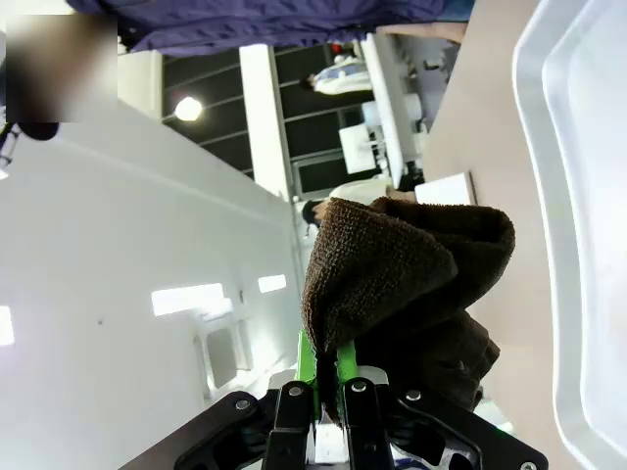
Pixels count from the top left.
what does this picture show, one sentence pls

A gripper holds a brown towel-like cloth above a table in a bright indoor workspace.

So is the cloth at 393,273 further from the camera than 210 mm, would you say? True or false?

False.

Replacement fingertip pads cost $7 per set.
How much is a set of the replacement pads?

$7 per set

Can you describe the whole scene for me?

A gripper with green fingertips is holding a bunched-up dark brown cloth over a light tabletop, with the edge of a white tray or bin beside it. The view is rotated sideways, showing a bright room with white surfaces, lights and dark windows. A few people are around, including someone in dark blue clothing close by.

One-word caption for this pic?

Gripping

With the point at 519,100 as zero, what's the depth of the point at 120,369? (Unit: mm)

1700

